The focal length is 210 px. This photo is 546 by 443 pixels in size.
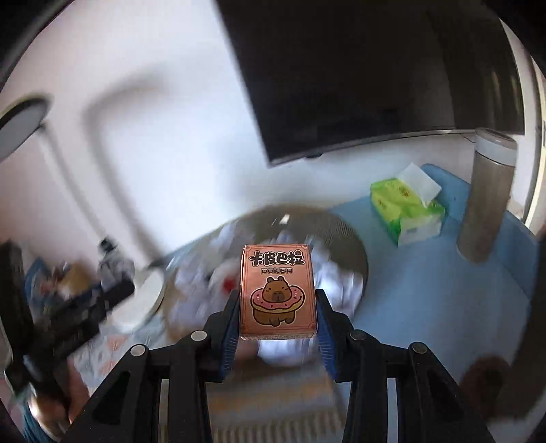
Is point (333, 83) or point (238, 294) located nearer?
point (238, 294)

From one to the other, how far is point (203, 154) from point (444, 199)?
1.506 ft

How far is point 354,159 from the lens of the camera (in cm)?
37.6

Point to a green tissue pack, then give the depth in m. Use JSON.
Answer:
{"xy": [407, 208], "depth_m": 0.278}

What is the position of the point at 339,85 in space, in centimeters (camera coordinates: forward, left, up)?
(21.0, -8.4, 20.4)

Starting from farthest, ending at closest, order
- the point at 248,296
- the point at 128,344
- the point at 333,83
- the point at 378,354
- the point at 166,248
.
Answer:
1. the point at 166,248
2. the point at 128,344
3. the point at 333,83
4. the point at 248,296
5. the point at 378,354

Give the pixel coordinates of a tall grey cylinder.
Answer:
(484, 205)

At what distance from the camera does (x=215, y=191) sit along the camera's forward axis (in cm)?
37.9

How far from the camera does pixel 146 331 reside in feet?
0.99

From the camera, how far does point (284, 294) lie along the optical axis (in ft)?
0.35

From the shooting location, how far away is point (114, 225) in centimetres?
37.7

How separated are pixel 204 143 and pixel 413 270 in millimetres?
391

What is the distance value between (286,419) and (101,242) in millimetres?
429

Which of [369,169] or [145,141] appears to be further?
[369,169]

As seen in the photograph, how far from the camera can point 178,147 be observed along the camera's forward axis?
1.041ft

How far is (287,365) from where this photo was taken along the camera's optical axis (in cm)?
21.3

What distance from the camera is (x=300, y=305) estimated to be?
0.340 feet

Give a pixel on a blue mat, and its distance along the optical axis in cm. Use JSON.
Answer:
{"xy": [444, 278], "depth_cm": 22.3}

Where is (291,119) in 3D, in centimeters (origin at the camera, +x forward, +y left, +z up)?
(23.4, -2.1, 15.4)

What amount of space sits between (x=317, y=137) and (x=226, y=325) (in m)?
0.25
